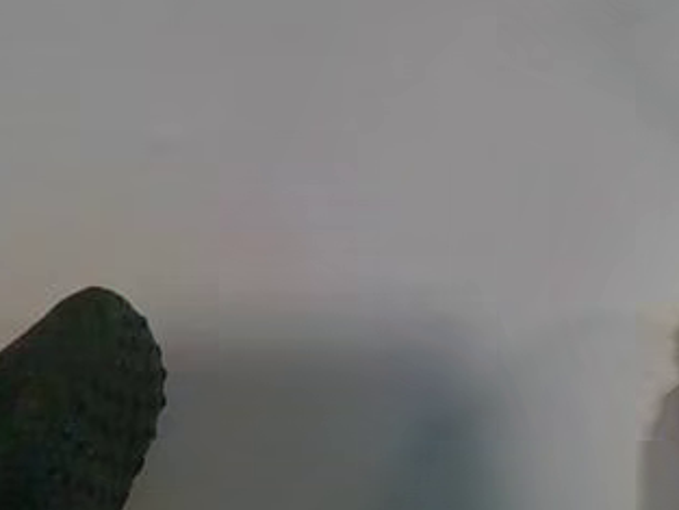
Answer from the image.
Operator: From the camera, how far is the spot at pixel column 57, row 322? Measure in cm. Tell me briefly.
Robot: Approximately 8.6 cm.
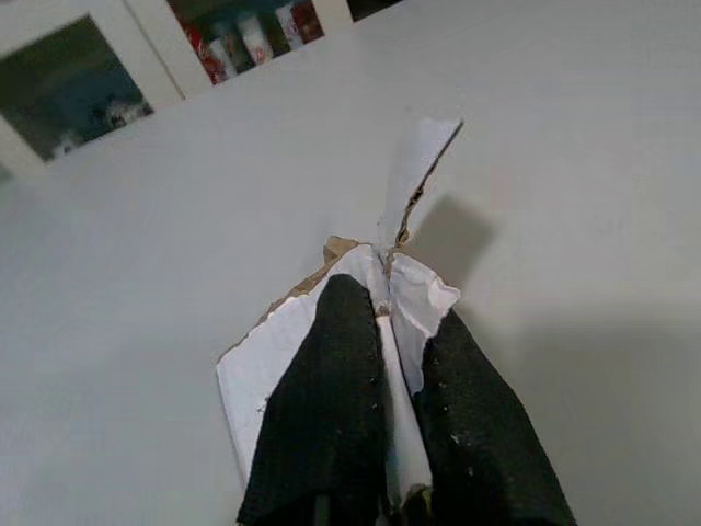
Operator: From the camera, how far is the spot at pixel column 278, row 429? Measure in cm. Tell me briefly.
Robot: Approximately 6.1 cm.
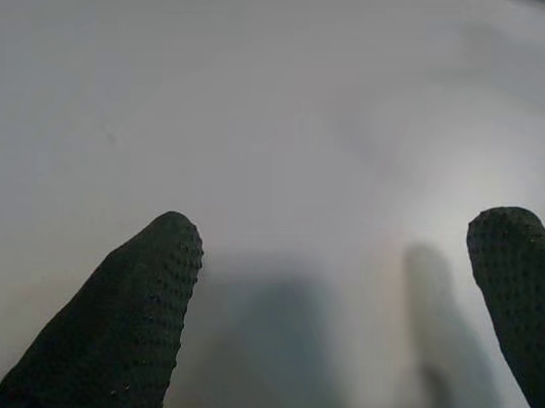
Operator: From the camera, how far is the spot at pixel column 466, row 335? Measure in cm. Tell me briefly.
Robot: Approximately 10.9 cm.
